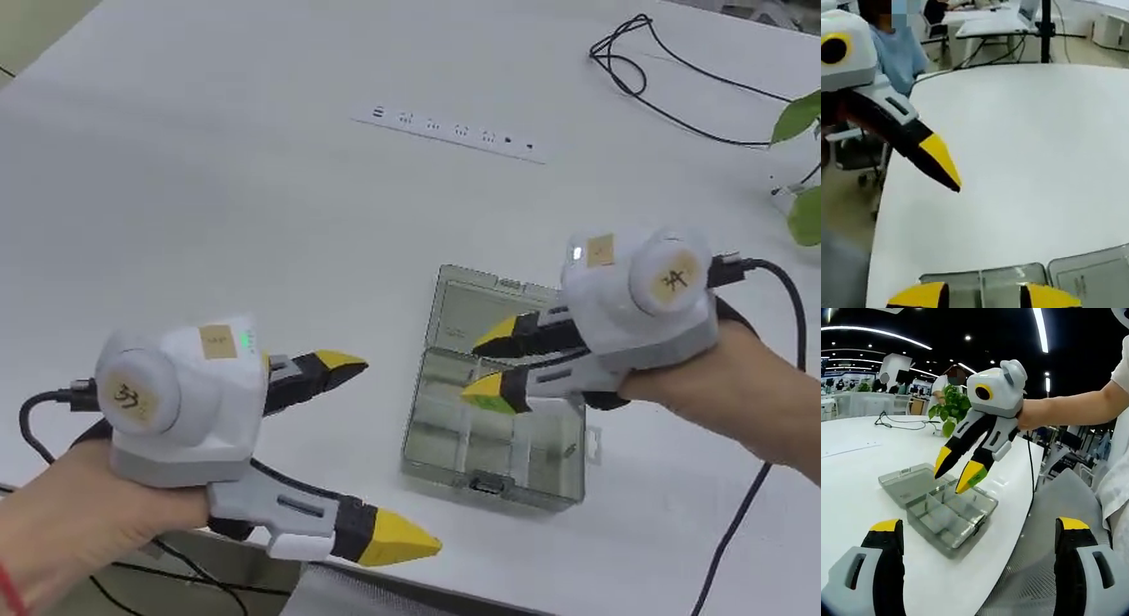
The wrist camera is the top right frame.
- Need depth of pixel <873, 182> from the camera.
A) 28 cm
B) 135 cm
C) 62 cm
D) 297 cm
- B
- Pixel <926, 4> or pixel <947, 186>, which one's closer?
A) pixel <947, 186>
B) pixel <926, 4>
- A
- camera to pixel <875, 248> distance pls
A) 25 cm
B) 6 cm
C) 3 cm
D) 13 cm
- A
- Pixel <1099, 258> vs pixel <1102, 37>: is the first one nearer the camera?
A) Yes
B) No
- A
